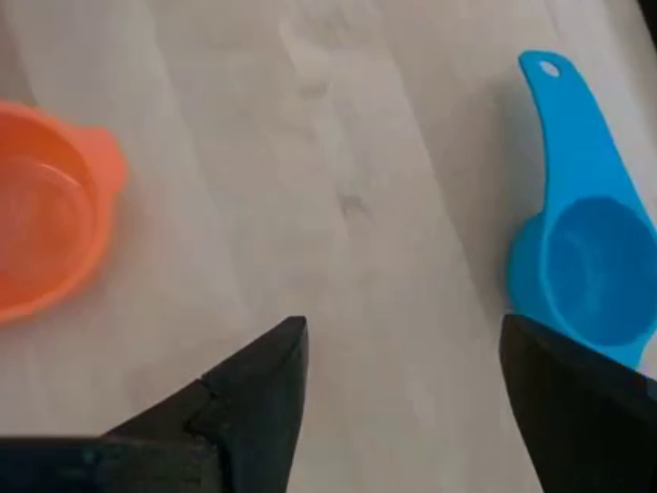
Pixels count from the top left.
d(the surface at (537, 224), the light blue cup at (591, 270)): 3.5 centimetres
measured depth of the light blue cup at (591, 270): 20.5 centimetres
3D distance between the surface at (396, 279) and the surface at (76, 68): 14.1 centimetres
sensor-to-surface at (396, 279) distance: 20.2 centimetres
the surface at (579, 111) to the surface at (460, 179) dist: 5.7 centimetres
